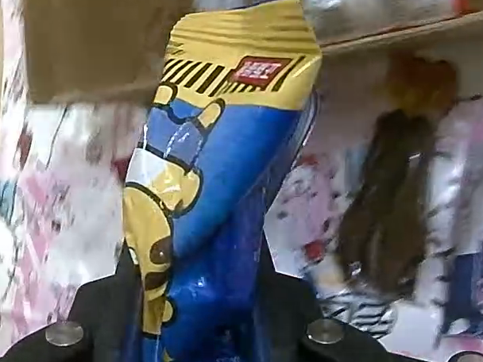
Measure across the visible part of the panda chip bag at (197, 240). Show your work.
True span ≈ 2.9 cm
Endpoints: (124, 224), (259, 254)
Span in pixels = √((259 − 124)² + (254 − 224)²) = 138 px
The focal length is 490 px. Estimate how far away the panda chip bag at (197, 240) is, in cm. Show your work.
Depth = focal length × true span / span in pixels = 490 × 2.9 / 138 = 10.3 cm
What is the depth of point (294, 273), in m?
0.248
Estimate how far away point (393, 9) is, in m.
0.203
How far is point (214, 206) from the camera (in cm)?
9.2
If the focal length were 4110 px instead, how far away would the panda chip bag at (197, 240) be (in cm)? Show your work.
Depth = focal length × true span / span in pixels = 4110 × 2.9 / 138 = 86.4 cm
